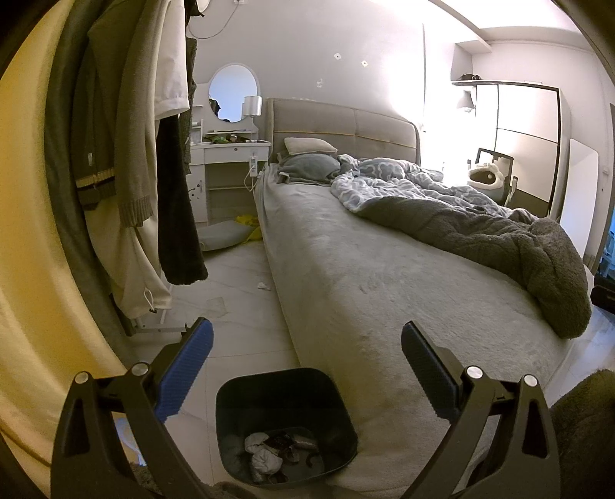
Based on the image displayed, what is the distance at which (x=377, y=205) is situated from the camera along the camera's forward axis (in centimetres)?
68.3

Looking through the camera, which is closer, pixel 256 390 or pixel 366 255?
pixel 256 390

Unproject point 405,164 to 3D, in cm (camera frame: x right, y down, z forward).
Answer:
(79.6, -71.8, 166.9)

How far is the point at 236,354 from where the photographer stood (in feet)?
2.454

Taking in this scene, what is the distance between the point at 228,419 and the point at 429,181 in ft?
5.777

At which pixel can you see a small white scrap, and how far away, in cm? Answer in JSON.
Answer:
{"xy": [263, 285], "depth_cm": 113.4}

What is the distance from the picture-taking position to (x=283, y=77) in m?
1.586

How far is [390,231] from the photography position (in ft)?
2.200

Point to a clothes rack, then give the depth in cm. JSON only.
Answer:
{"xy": [127, 161], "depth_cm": 29.6}

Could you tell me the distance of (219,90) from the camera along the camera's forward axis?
1488 millimetres

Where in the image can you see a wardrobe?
(527, 146)

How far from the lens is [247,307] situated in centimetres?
98.2

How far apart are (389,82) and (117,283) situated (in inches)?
102.61

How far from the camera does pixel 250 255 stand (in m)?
1.410

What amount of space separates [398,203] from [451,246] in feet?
0.648

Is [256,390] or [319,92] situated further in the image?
[319,92]

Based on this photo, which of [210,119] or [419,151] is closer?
[210,119]

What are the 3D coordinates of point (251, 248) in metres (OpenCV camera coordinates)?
(-0.347, -0.040, 1.494)

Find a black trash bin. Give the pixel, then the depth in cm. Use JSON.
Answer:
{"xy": [230, 414], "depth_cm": 36.7}

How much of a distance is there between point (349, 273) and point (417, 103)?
2.493 metres

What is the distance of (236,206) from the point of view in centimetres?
182.5
